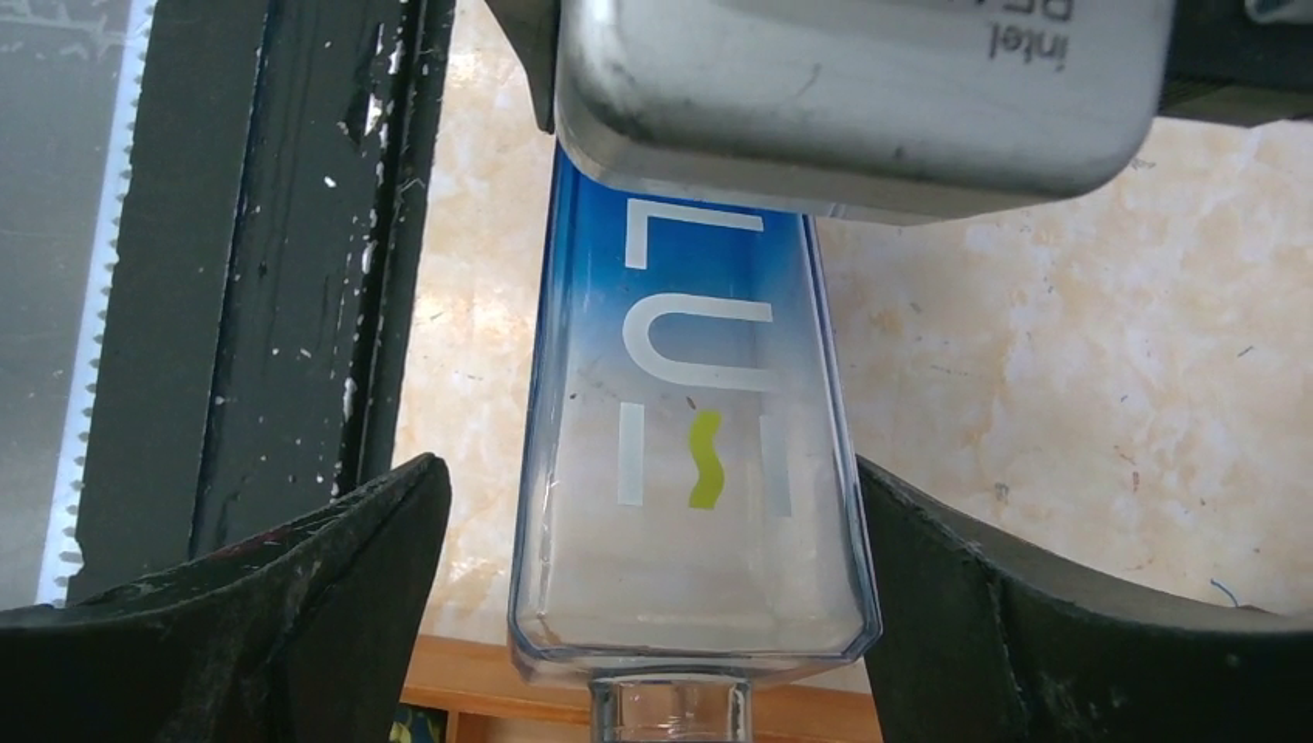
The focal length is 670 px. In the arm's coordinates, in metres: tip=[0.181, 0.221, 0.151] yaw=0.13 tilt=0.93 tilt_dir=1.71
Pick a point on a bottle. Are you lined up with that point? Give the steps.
Bottle: pixel (695, 584)
Going straight down, the gripper lands at: (639, 468)
Gap right in the image: about 0.010 m
Gap up in the image: about -0.015 m
Image right, in the arm's axes = (cos(yaw), sin(yaw)) = (cos(0.13), sin(0.13)) = (0.992, 0.130)
Image up, in the arm's axes = (-sin(yaw), cos(yaw)) = (-0.130, 0.992)
Move = gap right * image right + gap up * image up = 0.010 * (0.992, 0.130) + (-0.015) * (-0.130, 0.992) = (0.012, -0.014) m
Target = tip + move = (0.181, 0.221) + (0.012, -0.014) = (0.193, 0.207) m
Distance to move = sqrt(0.012^2 + (-0.014)^2) = 0.018 m
Lined up (within 0.02 m)? 0.018 < 0.02, so yes
